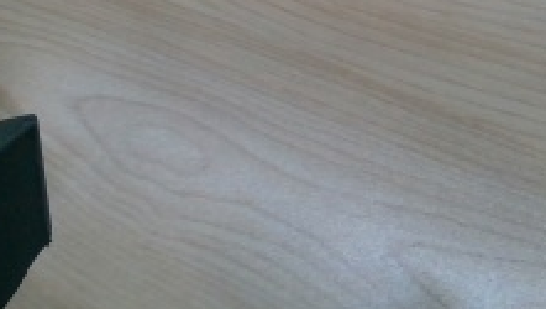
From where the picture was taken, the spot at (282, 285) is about 13.2 centimetres away.
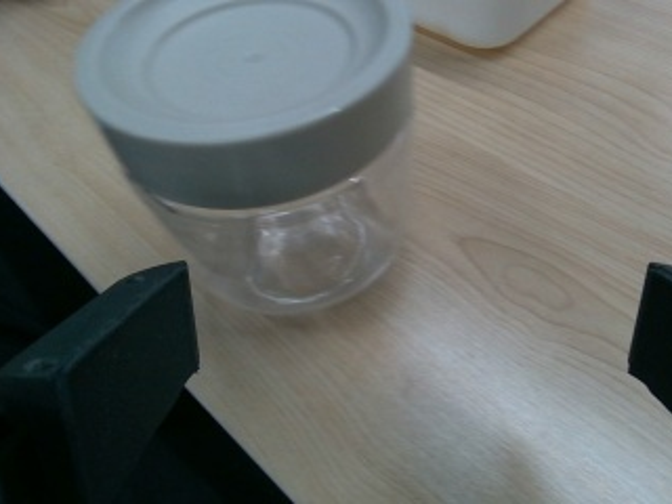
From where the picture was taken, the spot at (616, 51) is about 23.0 centimetres away.
